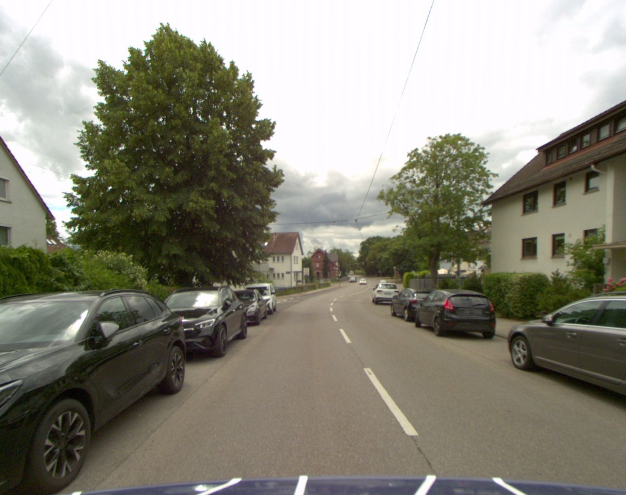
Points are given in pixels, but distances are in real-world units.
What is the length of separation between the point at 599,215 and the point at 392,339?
1322 centimetres

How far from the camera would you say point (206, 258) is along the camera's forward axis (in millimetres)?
20821

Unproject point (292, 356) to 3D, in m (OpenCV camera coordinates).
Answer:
(-0.51, 2.55, 8.59)

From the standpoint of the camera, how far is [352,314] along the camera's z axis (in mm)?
20384

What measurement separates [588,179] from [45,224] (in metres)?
31.5

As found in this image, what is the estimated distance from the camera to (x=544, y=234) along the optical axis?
21.9 metres

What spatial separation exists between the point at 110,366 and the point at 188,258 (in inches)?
649

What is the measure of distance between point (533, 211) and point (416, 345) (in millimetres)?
18433

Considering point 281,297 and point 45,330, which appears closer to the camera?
point 45,330

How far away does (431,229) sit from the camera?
28067mm

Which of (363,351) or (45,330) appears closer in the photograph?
(45,330)

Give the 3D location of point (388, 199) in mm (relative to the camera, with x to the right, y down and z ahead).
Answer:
(5764, -3582, 30160)

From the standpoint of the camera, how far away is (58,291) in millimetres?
9317

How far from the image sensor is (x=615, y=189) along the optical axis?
15.8 metres

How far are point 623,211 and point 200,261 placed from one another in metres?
18.8

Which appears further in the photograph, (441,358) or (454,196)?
(454,196)

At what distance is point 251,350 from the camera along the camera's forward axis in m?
9.65

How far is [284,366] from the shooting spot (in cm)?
757

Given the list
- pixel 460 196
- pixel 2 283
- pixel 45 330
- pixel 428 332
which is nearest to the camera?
pixel 45 330

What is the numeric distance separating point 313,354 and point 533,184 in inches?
769

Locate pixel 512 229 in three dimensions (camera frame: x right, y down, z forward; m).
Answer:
(13.00, -1.10, 25.44)

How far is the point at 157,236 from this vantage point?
21379 millimetres

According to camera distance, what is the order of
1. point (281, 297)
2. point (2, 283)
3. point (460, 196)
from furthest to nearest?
point (281, 297) > point (460, 196) > point (2, 283)
